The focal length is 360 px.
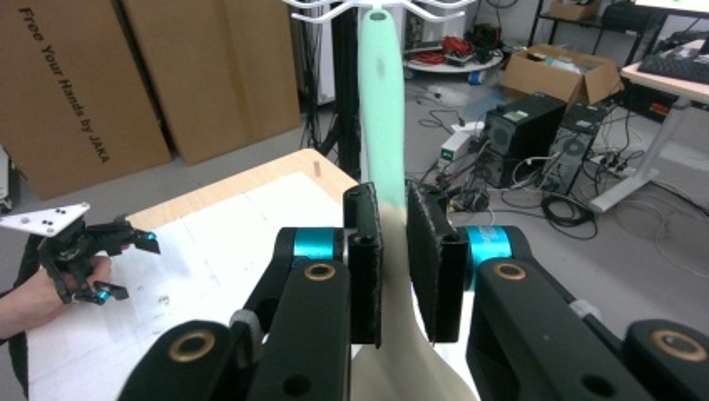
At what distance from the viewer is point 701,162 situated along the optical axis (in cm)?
187.0

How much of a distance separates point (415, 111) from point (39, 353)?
89.84 inches

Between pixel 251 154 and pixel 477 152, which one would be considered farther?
pixel 251 154

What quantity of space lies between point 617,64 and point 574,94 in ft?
1.923

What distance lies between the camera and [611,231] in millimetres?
1517

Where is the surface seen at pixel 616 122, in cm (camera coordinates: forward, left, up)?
(220.5, -160.3, 47.3)

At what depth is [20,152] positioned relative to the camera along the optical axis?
1655mm

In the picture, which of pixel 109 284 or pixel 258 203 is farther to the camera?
pixel 258 203

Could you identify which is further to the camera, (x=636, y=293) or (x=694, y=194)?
(x=694, y=194)

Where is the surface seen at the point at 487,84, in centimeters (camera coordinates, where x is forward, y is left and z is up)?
(274.9, -101.1, 87.9)

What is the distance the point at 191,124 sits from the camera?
1.927 metres

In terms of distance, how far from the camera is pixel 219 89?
1.923 meters

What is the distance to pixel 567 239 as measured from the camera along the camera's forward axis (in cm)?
148.6

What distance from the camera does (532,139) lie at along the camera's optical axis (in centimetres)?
164.5

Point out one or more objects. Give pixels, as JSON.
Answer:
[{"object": "long utensil", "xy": [382, 107]}]

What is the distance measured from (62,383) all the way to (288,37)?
1923 millimetres

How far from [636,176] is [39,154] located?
9.125ft

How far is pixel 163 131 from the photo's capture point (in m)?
2.139
